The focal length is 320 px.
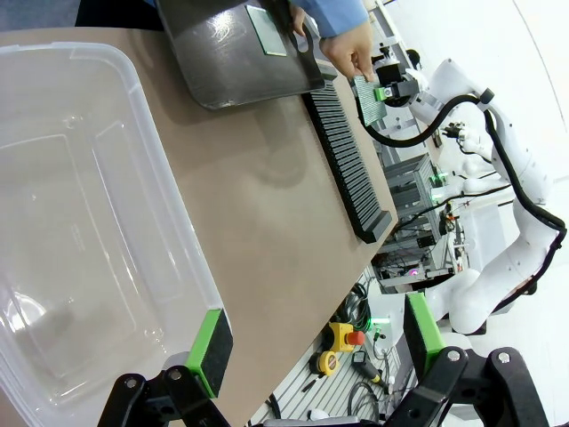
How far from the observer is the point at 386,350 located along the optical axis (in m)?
1.001

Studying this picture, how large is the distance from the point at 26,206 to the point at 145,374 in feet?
0.719

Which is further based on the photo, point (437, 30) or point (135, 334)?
point (437, 30)

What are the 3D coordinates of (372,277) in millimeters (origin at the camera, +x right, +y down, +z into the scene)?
(310, 209, 1090)

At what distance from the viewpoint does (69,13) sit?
107.3 centimetres

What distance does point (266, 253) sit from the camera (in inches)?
20.53

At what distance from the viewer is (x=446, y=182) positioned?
255.5 centimetres

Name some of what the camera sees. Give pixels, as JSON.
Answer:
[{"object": "clear plastic rectangular tub", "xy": [90, 223]}]

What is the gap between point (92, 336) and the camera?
274 millimetres

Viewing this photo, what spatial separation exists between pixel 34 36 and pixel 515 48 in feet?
12.886

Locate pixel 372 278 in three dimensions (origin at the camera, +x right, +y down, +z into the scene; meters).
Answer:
(0.310, 0.212, 1.090)

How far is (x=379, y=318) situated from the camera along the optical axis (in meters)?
0.972

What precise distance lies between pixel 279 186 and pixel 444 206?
225.2 centimetres

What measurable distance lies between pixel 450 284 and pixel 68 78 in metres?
1.026

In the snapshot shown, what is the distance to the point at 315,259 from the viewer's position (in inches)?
24.87

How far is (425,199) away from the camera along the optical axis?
229.9 cm

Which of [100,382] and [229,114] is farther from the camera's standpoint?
[229,114]

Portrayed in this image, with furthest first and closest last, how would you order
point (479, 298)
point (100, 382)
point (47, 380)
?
point (479, 298), point (100, 382), point (47, 380)
